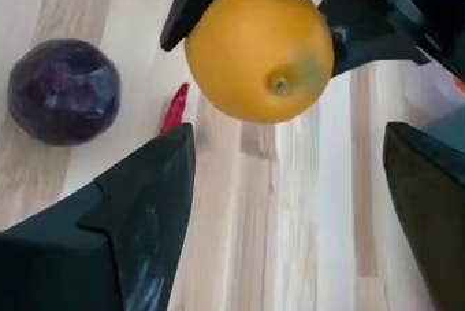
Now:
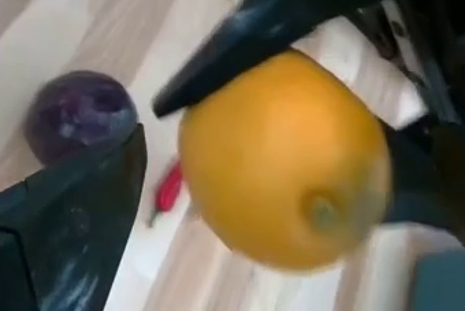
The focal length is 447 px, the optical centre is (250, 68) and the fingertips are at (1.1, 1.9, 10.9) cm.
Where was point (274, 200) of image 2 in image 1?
[249, 83]
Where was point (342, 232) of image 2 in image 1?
[298, 93]
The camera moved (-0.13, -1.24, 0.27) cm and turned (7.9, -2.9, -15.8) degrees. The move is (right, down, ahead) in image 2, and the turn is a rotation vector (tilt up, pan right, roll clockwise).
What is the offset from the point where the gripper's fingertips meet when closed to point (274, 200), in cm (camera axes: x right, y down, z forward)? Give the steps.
Match in image 1: (249, 83)
Lens distortion: small
With the camera's turn undone = (249, 83) rotated by (-7.9, 2.9, 15.8) degrees = (259, 147)
Shift in y = 147 - 200 = -53 px
Pixels from centre = 147 - 68 = 79 px
Depth = (focal length * move down - pixels from centre * move ahead) / shift = (447 * (-1.24) - 79 * 0.27) / (-53) = (-554.28 - 21.33) / (-53) = -575.61 / (-53) = 10.9 cm
Right of the camera = (x - centre x) * depth / focal length = (274 - 250) * 10.9 / 447 = 0.6 cm
Down from the camera = (y - centre y) * depth / focal length = (200 - 68) * 10.9 / 447 = 3.2 cm
Offset = (right, down, depth) - fingertips = (0.6, 3.2, 10.9) - (1.1, 1.9, 10.9) = (-0.5, 1.3, 0.0) cm
Between the fingers? maybe
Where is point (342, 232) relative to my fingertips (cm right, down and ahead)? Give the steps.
Match in image 1: (298, 93)
Lens distortion: small
With the camera's turn undone = (298, 93) rotated by (-7.9, 2.9, 15.8) degrees = (304, 171)
Shift in y = 171 - 232 = -61 px
Pixels from centre = 171 - 68 = 103 px
Depth = (focal length * move down - pixels from centre * move ahead) / shift = (447 * (-1.24) - 103 * 0.27) / (-61) = (-554.28 - 27.81) / (-61) = -582.09 / (-61) = 9.5 cm
Right of the camera = (x - centre x) * depth / focal length = (342 - 250) * 9.5 / 447 = 2.0 cm
Down from the camera = (y - centre y) * depth / focal length = (232 - 68) * 9.5 / 447 = 3.5 cm
Offset = (right, down, depth) - fingertips = (2.0, 3.5, 9.5) - (1.1, 1.9, 10.9) = (0.9, 1.6, -1.4) cm
Between the fingers? maybe
